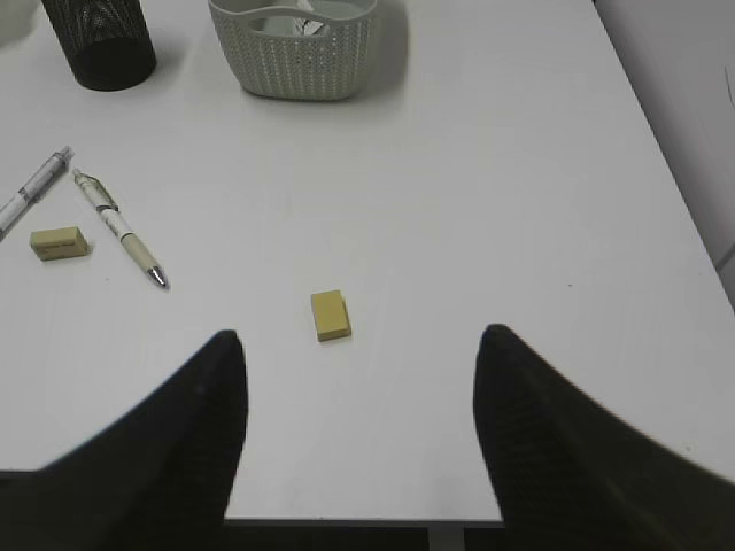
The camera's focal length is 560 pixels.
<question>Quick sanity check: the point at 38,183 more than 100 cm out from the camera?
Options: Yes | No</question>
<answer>No</answer>
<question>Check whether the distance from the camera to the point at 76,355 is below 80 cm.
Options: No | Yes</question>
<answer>Yes</answer>
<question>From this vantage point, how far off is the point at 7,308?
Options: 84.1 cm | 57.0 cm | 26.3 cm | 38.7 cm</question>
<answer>38.7 cm</answer>
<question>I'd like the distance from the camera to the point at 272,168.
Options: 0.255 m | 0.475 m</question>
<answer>0.475 m</answer>
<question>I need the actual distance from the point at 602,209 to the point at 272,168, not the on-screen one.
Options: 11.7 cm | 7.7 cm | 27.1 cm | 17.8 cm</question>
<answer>27.1 cm</answer>
